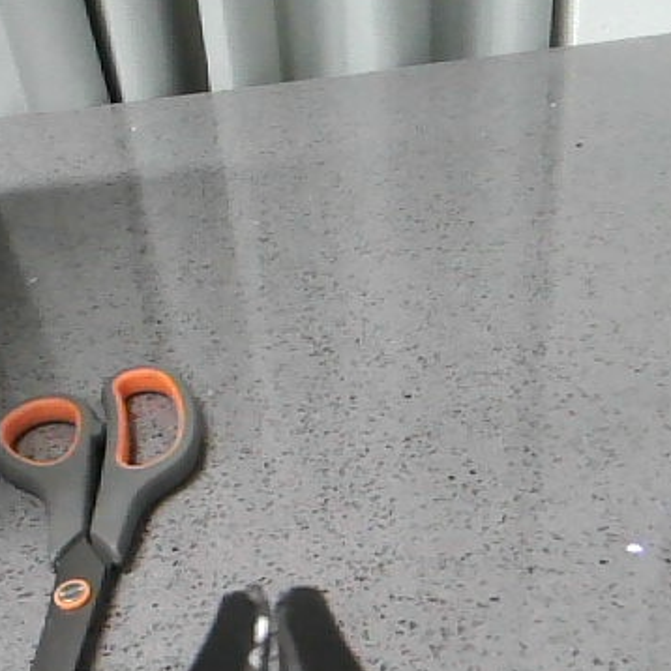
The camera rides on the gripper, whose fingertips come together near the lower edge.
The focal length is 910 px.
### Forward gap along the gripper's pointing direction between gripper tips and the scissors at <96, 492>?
About 18.0 centimeters.

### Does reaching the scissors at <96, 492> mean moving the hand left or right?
Left.

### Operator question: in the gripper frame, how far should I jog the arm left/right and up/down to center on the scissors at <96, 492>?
Left 5.7 centimeters, then down 6.4 centimeters.

